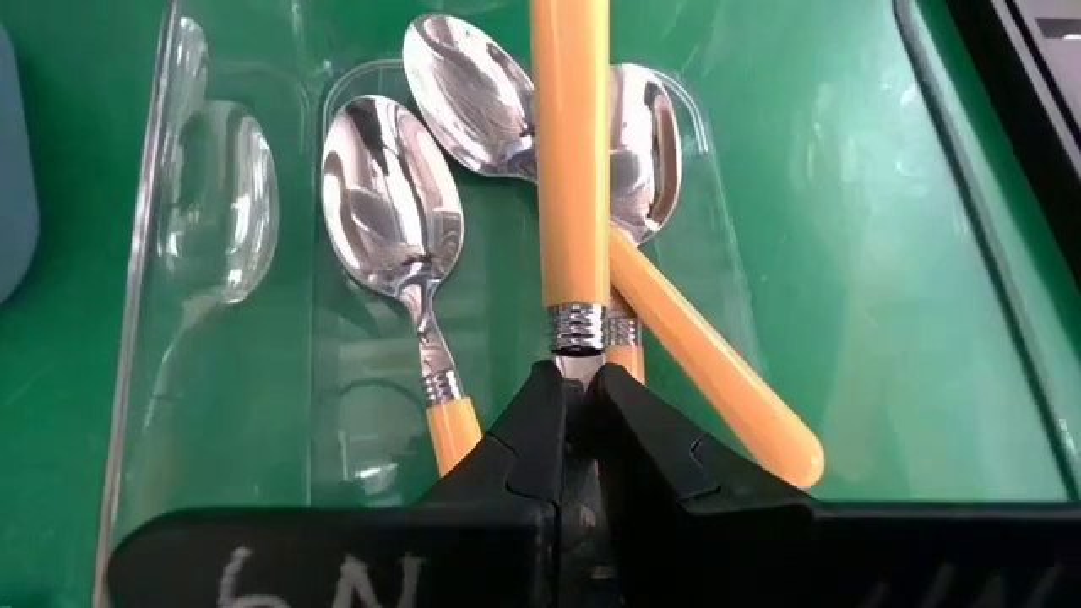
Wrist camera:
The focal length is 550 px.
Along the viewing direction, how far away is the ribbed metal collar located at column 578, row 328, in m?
0.103
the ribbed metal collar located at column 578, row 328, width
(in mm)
11
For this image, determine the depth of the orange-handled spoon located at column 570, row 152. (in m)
0.106
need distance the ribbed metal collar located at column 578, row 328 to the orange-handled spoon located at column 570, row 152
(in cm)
3.4
